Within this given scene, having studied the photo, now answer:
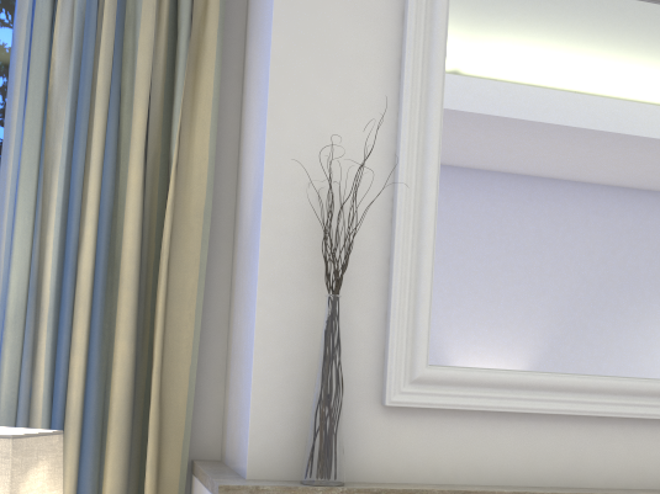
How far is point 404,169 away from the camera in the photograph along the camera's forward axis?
6.84ft

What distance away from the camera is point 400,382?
80.6 inches

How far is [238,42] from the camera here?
2470 millimetres

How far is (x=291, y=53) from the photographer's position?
2092mm

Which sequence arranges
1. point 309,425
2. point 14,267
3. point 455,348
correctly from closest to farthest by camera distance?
point 309,425, point 455,348, point 14,267

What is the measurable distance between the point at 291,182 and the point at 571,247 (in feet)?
1.88

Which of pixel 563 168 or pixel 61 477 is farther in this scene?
pixel 563 168

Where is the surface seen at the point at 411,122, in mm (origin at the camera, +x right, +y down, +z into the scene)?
(155, -234, 2102)

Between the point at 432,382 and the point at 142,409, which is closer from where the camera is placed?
the point at 432,382

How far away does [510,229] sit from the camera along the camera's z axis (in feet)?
7.03

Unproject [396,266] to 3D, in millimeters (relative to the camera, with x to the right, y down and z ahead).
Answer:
(125, 37, 2064)

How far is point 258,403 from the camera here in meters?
2.01

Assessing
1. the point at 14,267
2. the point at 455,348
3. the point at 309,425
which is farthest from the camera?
the point at 14,267

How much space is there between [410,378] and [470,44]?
66cm

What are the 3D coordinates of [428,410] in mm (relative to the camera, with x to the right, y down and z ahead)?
(189, 315, 2083)

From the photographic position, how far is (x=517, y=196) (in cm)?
215

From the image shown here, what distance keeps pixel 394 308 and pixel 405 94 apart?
1.33 feet

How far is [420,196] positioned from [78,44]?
2.52 feet

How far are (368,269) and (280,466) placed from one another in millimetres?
406

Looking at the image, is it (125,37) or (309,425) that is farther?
(125,37)

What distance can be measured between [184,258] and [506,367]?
2.34 feet

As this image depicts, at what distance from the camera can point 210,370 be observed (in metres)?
2.39

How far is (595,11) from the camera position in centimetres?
223
